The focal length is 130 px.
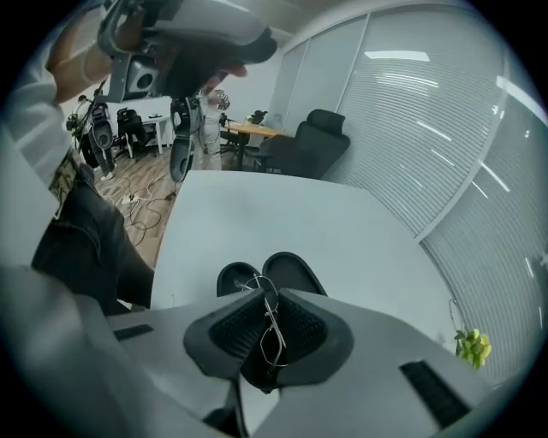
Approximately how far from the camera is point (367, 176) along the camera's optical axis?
2.417 feet

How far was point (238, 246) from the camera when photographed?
235mm

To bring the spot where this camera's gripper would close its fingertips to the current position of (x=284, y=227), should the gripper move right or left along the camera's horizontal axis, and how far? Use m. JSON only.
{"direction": "right", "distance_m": 0.032}

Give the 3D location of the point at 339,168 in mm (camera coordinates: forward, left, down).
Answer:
(952, -537, -436)

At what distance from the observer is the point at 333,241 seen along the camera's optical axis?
308 millimetres

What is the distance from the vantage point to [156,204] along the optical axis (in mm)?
1098

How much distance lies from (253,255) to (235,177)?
29.1 centimetres

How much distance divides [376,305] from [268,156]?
1136mm

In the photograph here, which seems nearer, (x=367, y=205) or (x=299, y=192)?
(x=299, y=192)

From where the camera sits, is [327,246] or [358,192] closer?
[327,246]

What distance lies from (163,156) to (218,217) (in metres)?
2.716

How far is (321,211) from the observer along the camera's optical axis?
39.0cm

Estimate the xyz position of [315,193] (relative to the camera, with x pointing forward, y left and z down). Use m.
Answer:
(0.467, -0.156, -0.103)

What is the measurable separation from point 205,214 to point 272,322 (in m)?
0.246

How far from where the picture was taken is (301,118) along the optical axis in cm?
129.5

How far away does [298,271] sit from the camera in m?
0.191

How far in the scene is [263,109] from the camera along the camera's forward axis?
210.2 centimetres

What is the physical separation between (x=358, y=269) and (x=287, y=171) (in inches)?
43.08

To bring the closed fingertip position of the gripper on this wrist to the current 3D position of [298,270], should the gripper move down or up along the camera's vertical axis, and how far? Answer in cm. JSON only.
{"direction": "down", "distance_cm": 2.4}

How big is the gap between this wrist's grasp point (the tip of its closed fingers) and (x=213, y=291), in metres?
0.115

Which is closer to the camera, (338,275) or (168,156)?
(338,275)

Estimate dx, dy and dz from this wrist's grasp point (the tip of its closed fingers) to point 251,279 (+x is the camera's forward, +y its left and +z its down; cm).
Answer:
(7.7, 2.7, 3.5)

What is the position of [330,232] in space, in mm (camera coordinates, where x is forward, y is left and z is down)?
(330, -150, 30)

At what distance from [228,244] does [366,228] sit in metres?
0.433

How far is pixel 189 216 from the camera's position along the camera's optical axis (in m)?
0.252

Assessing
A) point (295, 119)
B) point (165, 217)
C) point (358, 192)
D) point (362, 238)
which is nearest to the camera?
point (362, 238)

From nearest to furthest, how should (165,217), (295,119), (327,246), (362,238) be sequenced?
1. (327,246)
2. (362,238)
3. (165,217)
4. (295,119)
